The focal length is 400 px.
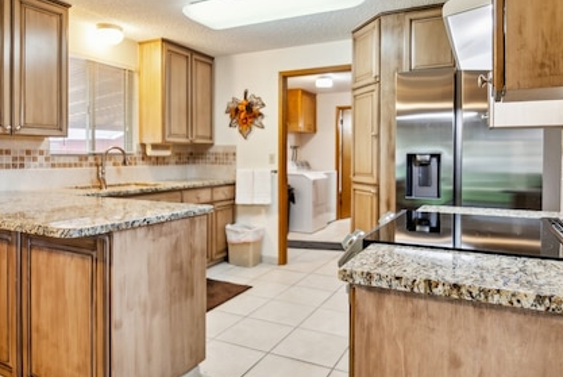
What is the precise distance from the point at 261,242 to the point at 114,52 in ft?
7.96

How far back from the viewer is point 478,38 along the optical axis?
1482 millimetres

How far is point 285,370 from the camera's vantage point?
2240 millimetres

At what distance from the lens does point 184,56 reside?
4095mm

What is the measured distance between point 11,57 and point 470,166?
3.17 meters

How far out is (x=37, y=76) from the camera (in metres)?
2.72

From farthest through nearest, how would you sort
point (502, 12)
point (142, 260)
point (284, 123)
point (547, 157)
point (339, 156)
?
1. point (339, 156)
2. point (284, 123)
3. point (547, 157)
4. point (142, 260)
5. point (502, 12)

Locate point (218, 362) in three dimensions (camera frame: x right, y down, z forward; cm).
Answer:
(-35, 96, 232)

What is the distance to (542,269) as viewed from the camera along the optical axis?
0.98 m

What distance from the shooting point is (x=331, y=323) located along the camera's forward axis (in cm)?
283

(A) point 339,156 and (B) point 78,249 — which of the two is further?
(A) point 339,156

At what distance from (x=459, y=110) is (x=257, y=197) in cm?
227

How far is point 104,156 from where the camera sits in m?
3.60

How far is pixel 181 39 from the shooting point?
3835 mm

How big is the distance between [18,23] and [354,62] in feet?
8.53

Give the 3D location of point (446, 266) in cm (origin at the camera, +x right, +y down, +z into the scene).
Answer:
(40, 19, 100)

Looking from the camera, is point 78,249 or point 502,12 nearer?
point 502,12

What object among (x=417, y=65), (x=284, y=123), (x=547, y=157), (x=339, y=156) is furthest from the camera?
(x=339, y=156)

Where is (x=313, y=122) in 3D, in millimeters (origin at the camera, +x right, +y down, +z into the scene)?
(580, -1210, 7120)

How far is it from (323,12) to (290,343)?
236cm

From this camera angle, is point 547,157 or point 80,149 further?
point 80,149

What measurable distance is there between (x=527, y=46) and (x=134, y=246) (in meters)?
1.55

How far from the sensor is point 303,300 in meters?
3.27
